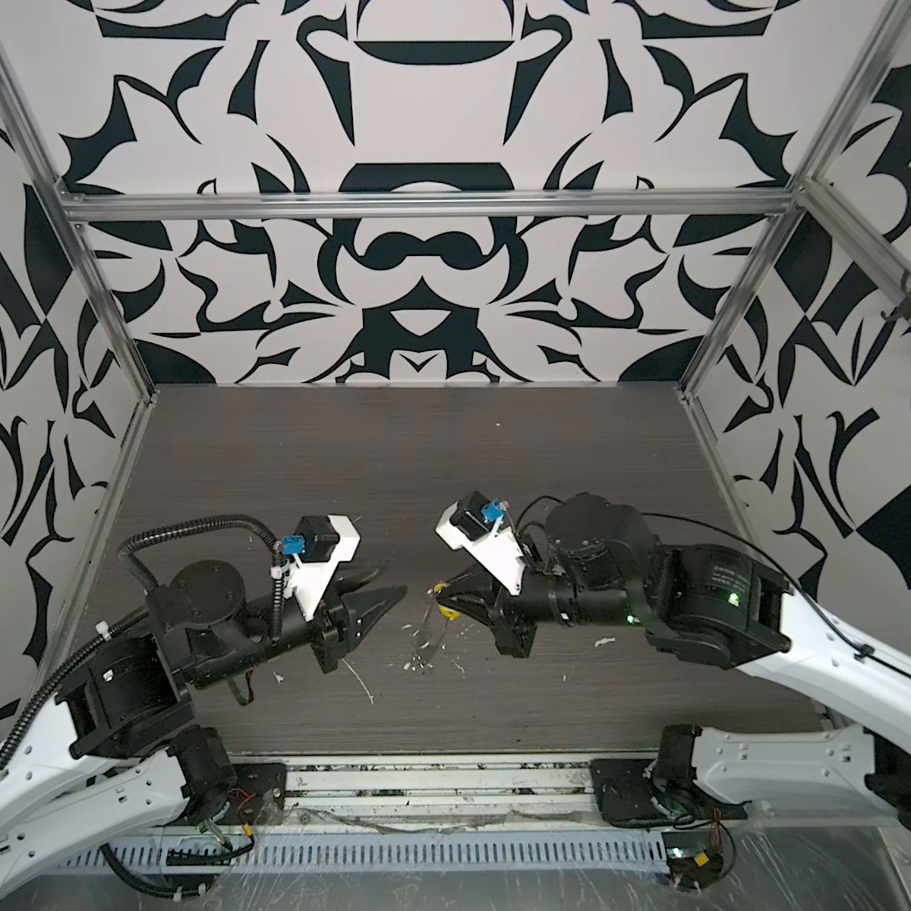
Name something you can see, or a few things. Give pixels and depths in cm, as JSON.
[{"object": "white slotted cable duct", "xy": [645, 848], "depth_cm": 71.4}]
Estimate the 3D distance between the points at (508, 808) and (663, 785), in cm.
19.6
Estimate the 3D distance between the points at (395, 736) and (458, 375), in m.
0.736
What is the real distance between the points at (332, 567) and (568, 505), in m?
0.202
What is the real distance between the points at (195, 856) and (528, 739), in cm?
45.8
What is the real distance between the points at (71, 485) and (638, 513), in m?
0.945
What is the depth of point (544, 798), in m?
0.754
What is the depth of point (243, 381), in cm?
126.6
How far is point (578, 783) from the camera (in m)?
0.764
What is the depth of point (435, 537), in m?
0.519
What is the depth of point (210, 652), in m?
0.454
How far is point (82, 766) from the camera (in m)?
0.428
